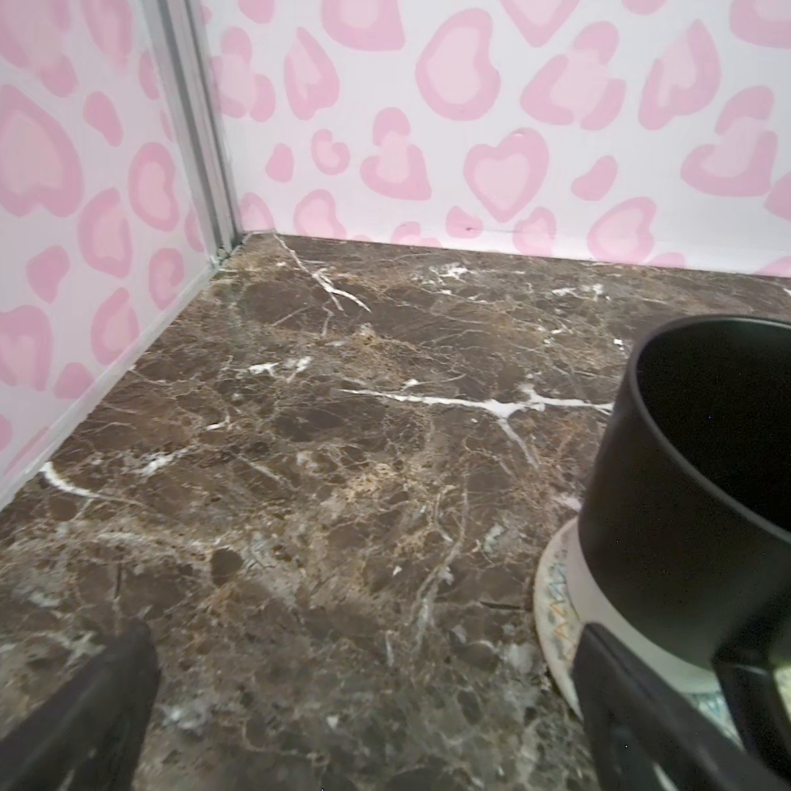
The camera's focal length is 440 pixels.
**Question:** Question for the scene: gripper goes 40 millimeters ahead in its facing direction — is the black cup seen at (x=772, y=479) still beyond it?
**Answer:** Yes

**Question:** The black cup seen at (x=772, y=479), left of the hand or right of it?
**Answer:** Right

